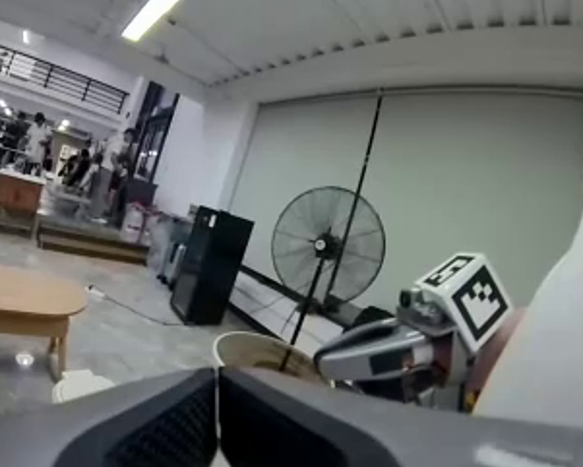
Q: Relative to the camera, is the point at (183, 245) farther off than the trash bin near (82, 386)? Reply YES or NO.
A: YES.
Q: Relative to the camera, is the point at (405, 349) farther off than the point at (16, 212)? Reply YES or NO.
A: NO.
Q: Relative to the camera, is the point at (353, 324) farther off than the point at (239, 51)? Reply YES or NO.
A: NO.
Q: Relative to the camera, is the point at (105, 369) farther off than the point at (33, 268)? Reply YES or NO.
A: NO.
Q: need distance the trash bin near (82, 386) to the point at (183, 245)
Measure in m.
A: 2.44 metres.
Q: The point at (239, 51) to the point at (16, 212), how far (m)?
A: 3.45 metres.
